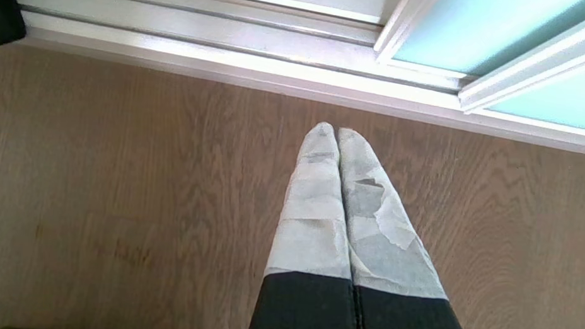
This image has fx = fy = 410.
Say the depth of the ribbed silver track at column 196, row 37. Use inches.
21.5 inches.
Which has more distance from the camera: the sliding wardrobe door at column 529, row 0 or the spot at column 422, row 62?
Probably the spot at column 422, row 62.
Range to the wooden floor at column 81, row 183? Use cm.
The wooden floor at column 81, row 183 sits about 60.9 centimeters away.
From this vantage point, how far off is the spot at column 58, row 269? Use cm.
Its depth is about 60.4 centimeters.
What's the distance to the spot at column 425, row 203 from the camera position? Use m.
Estimated at 0.617 meters.
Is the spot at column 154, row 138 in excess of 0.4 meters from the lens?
Yes
